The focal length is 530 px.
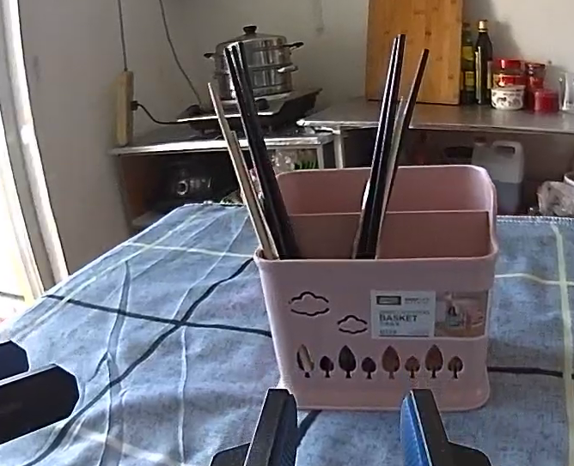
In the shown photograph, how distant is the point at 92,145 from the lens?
1522 millimetres

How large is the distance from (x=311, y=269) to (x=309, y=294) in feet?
0.058

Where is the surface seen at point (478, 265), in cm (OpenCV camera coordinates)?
(10.7, 1.8, 28.2)

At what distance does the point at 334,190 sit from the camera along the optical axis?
1.247ft

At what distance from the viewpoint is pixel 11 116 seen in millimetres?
1337

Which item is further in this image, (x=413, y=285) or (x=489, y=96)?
(x=489, y=96)

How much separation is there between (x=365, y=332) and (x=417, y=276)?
0.050m

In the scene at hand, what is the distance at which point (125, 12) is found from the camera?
1550 millimetres

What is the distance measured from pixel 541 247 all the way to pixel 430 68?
1133mm

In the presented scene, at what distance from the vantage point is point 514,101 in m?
1.382

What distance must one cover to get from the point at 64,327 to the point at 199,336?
0.494 feet

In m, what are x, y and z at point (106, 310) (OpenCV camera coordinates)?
(-0.182, 0.075, 0.508)

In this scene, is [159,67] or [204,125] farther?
[159,67]

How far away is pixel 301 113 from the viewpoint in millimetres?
1636

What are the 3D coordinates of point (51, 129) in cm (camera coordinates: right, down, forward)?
(-67.6, -30.3, 139.0)

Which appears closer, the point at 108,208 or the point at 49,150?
the point at 49,150

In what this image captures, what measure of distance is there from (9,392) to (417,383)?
253 mm

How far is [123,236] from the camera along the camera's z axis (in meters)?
1.677

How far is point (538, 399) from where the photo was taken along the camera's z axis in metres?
0.308

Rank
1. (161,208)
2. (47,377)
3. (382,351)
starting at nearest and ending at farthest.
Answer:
(47,377) < (382,351) < (161,208)

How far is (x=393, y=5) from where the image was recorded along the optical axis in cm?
153.1

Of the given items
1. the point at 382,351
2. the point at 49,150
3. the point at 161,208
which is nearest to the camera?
the point at 382,351

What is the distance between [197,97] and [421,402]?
192.4 cm
